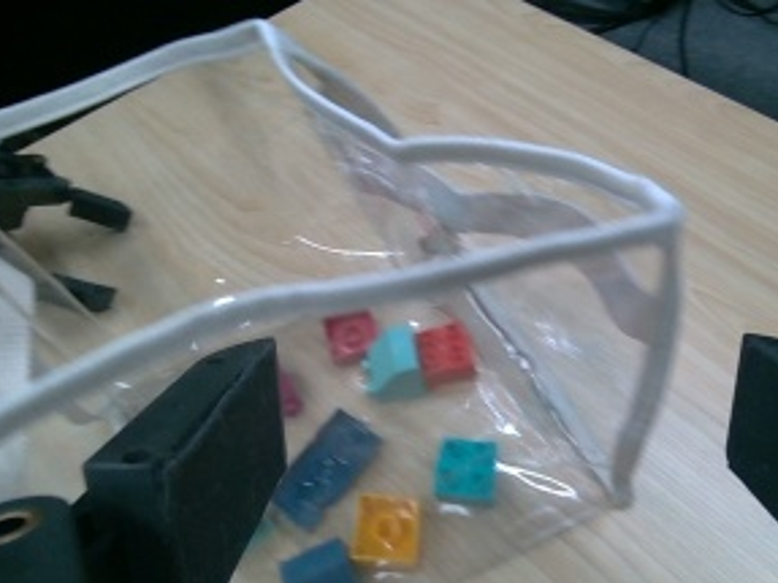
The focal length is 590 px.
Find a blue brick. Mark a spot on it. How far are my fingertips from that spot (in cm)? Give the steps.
Where the fingertips would meet: at (503, 360), depth ≈ 11.2 cm
Blue brick: at (337, 456), depth ≈ 33.6 cm
Forward = object depth − fingertip depth = 33.6 − 11.2 = 22.4 cm
Right of the fingertips ≈ -7.7 cm
Down from the fingertips ≈ 6.8 cm
Distance = √(forward² + right² + down²) = √(22.4² + (-7.7)² + 6.8²) = 24.6 cm
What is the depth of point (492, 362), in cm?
36.6
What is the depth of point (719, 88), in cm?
144.6
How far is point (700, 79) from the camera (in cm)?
146.9
